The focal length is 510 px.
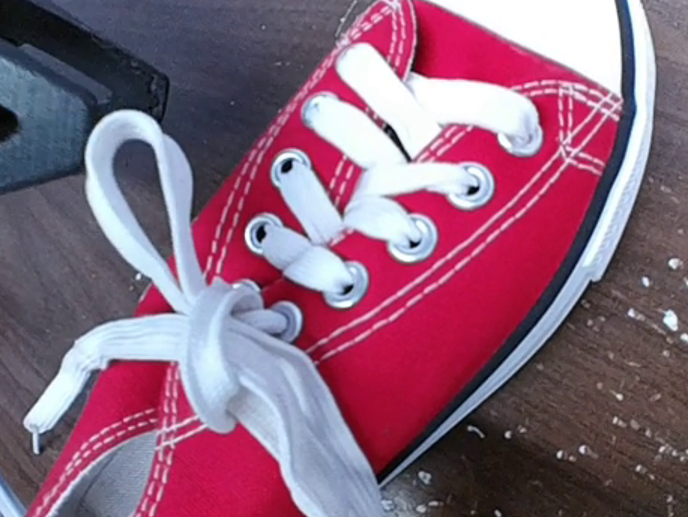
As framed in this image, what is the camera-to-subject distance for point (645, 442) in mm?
109

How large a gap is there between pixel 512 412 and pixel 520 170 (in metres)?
0.064

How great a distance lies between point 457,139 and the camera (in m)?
0.102

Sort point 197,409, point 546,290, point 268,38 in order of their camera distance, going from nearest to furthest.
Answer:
point 197,409
point 546,290
point 268,38

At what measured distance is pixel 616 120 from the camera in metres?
0.098

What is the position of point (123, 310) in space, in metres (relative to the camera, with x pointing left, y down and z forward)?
(0.082, 0.019, 0.176)

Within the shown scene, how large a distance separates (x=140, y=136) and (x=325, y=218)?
43 mm

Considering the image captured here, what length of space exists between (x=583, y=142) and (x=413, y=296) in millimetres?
49

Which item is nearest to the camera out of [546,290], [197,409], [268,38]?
[197,409]

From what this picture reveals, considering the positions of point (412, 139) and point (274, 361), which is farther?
point (412, 139)

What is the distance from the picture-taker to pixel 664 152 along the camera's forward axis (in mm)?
126

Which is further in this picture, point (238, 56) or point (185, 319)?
point (238, 56)

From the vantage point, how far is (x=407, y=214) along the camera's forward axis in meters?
0.099

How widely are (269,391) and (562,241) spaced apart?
6.5 cm

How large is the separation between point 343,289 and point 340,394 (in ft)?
0.067

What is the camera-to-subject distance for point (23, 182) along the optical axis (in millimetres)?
88

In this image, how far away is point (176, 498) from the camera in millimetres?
91

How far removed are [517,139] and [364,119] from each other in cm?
3.4

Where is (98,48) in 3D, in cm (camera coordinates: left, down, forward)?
(7.3, -6.4, 13.2)

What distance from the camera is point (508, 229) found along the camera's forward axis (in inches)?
3.77

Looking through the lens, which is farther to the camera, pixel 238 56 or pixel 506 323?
pixel 238 56

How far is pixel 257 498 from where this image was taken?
0.294 feet

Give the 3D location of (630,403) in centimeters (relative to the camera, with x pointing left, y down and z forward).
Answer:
(-7.4, 3.6, 11.3)
